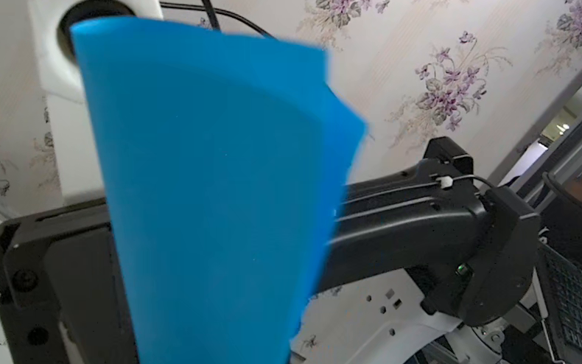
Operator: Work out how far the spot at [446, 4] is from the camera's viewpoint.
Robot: 76.9 cm.
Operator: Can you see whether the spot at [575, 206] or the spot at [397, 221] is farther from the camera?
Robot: The spot at [575, 206].
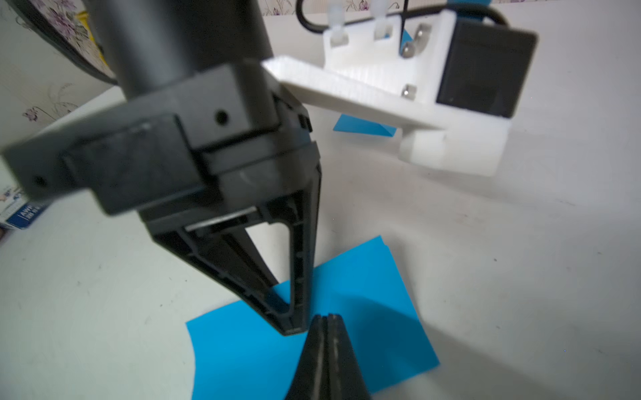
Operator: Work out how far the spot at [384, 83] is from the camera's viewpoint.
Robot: 8.2 cm.
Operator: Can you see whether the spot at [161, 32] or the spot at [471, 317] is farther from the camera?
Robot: The spot at [471, 317].
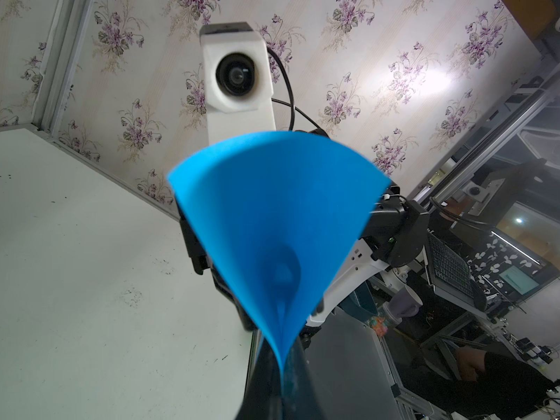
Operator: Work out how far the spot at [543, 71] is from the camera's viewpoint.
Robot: 67.3 cm.
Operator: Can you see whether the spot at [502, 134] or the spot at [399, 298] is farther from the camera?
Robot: The spot at [399, 298].
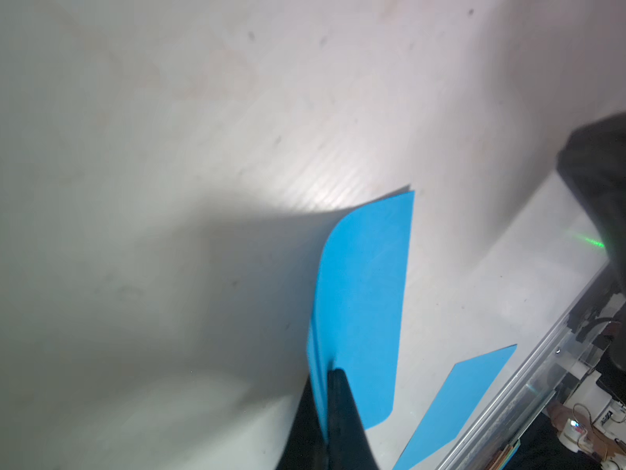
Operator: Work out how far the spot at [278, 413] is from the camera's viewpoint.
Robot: 9.6 cm.
